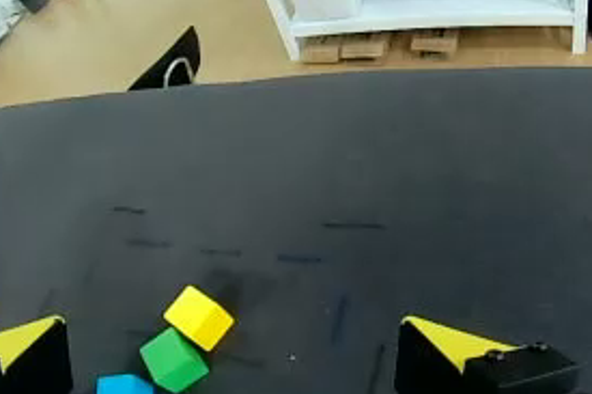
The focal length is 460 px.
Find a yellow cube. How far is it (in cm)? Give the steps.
Location: (194, 311)
Opposite edges: (175, 299), (222, 337)
Size in pixels = √((222 - 175)² + (337 - 299)²) = 60 px
True size ≈ 4.2 cm
Depth = focal length · true size / size in pixels = 460 · 4.2 / 60 = 32.2 cm
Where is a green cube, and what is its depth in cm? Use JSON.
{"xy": [175, 362], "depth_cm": 27.0}
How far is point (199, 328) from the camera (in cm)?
28.7
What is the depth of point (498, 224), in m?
0.278
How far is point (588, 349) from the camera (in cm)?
19.6
